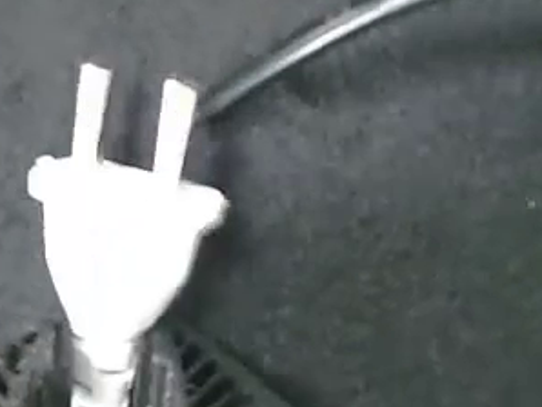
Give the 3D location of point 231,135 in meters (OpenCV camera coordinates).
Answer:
(-0.005, -0.009, 0.110)

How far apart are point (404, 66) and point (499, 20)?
0.012m

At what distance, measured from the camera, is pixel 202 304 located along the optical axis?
11.4cm

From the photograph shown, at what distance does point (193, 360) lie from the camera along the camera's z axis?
0.109m

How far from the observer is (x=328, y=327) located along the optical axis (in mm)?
115

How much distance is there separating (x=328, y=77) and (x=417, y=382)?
0.140 feet

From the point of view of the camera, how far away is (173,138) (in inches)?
4.17

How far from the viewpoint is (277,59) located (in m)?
0.107

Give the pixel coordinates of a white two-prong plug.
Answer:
(115,228)

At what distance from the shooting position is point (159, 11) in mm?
107

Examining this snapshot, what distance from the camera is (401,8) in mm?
105

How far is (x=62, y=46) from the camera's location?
0.355ft

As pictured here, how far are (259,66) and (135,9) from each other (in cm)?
1.8

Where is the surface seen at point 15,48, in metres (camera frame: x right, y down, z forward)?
(-0.034, -0.021, 0.109)
